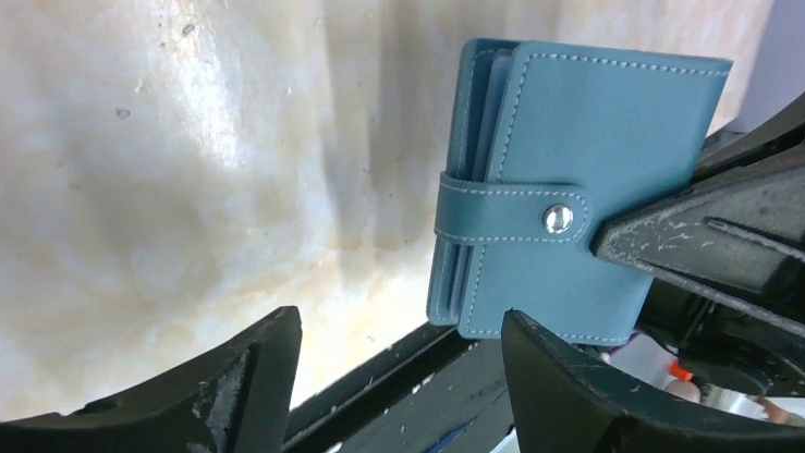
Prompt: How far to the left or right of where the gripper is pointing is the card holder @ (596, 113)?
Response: Right: 0.060 meters.

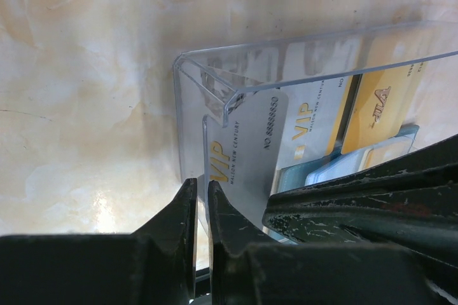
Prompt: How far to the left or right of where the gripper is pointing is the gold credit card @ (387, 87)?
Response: Right: 0.133 meters.

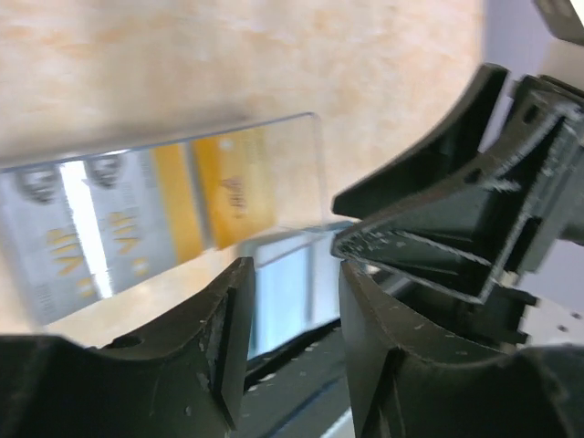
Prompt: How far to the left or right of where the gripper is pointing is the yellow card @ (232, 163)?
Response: Left: 0.046 meters.

